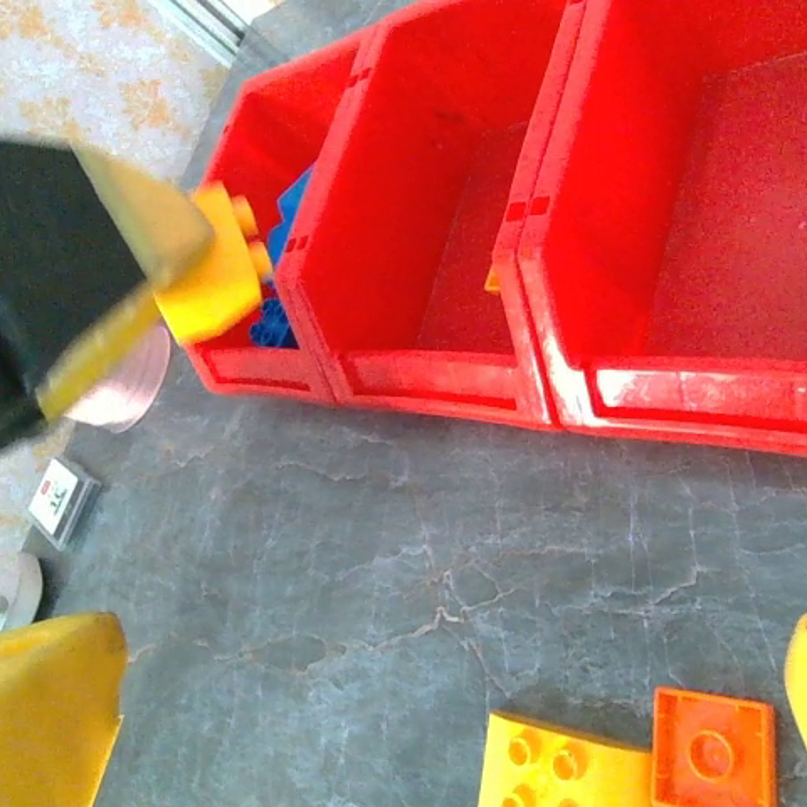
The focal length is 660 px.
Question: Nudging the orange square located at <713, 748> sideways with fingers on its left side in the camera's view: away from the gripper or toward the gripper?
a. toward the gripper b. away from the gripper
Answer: b

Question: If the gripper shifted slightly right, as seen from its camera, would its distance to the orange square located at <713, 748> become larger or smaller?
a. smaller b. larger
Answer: a

